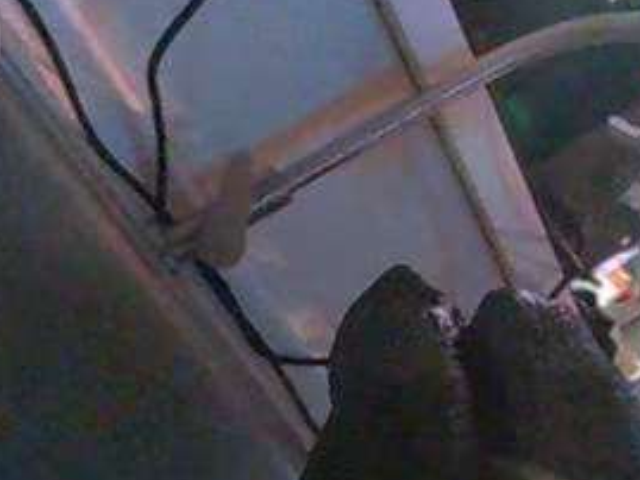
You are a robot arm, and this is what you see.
What's the depth to the point at (386,238)?
=> 69.6 centimeters.
What's the depth to the point at (281,122)?
=> 60.8 centimeters.
What's the depth to the point at (303,112)?
=> 60.7 centimeters.
What's the depth to the point at (262,355)?
=> 70.1 centimeters.
What's the depth to the point at (217,369)?
=> 60.2 centimeters.
